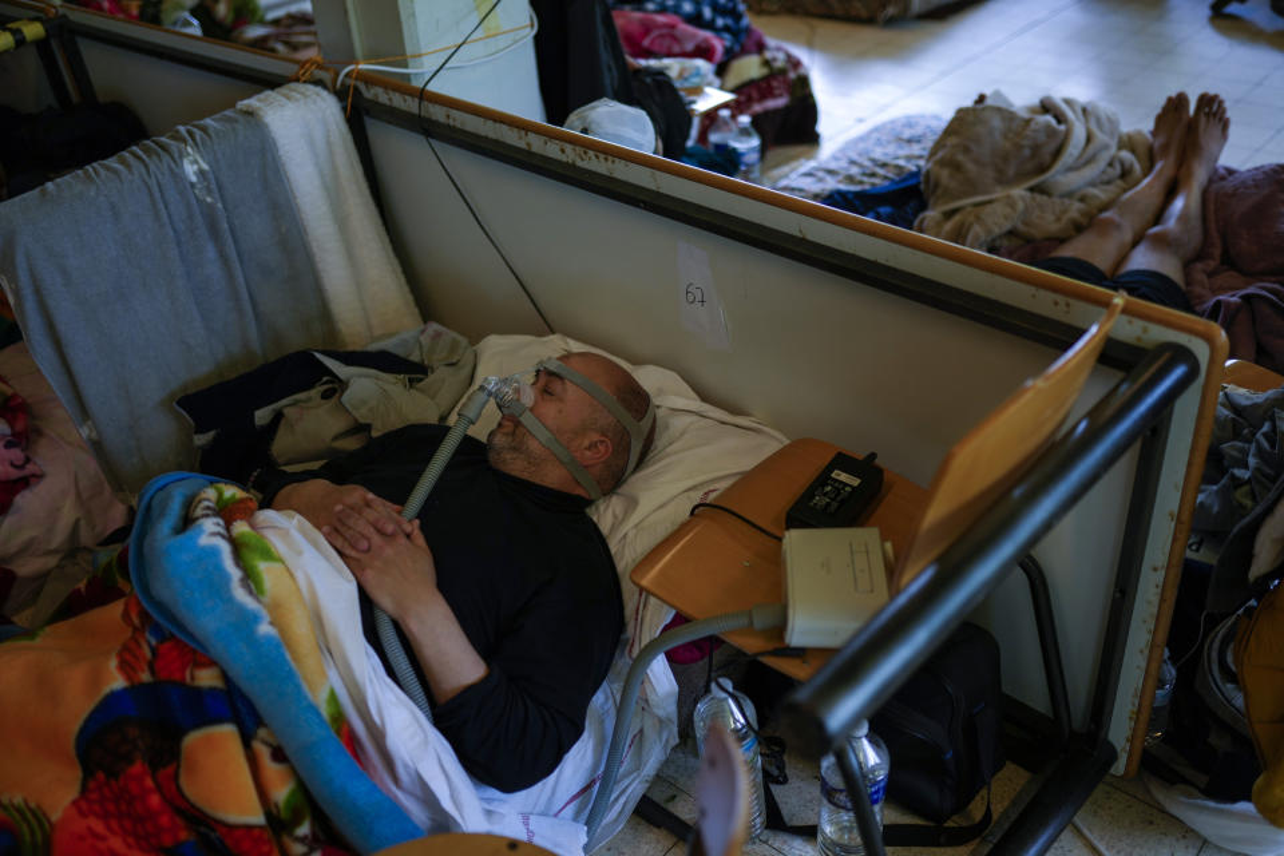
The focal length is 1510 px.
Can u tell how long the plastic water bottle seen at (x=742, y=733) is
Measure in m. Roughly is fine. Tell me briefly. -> Around 0.2 metres long.
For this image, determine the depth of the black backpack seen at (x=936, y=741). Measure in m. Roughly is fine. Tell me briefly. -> Estimated at 2.0 metres.
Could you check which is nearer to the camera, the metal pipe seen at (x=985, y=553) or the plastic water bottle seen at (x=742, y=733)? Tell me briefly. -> The metal pipe is nearer the lens.
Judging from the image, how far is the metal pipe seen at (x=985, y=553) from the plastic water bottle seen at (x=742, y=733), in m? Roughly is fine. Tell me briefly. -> Roughly 0.7 metres in a straight line.
